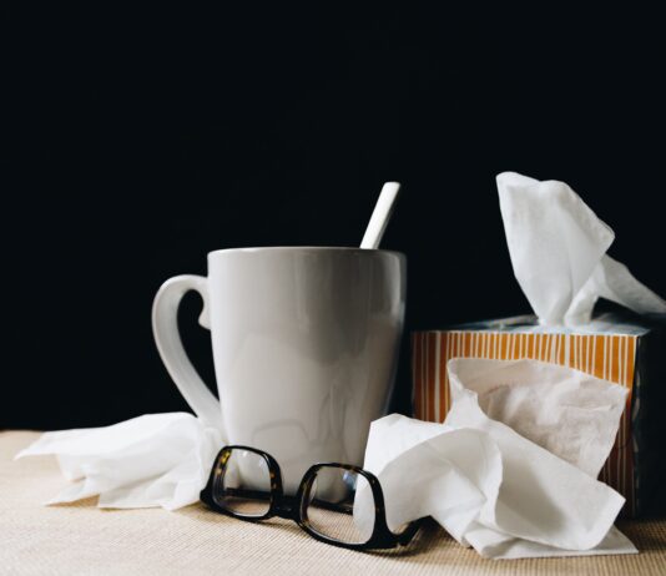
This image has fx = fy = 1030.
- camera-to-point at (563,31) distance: 64.1 cm
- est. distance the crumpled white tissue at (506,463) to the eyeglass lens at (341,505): 9.2 cm
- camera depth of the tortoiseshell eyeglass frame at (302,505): 49.9 cm
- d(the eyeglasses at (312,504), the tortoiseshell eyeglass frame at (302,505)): 3.3 cm
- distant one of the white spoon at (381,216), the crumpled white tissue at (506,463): the white spoon
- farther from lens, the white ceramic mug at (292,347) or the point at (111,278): the point at (111,278)
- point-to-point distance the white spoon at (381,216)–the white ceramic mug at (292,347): 10.0 cm
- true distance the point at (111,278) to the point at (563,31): 34.3 cm
